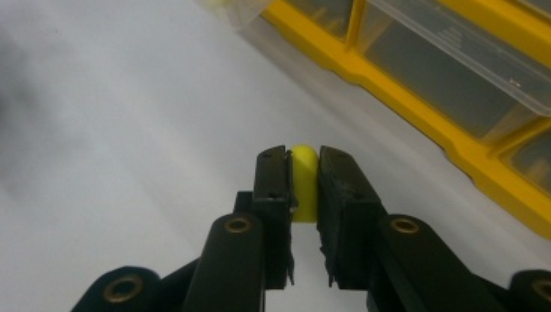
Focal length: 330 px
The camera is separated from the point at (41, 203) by 0.254 meters.
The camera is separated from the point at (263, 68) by 0.275 meters.
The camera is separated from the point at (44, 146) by 0.270 meters.
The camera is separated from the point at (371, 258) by 0.075 meters.
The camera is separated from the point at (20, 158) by 0.268 meters.
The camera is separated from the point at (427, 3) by 0.158 meters.
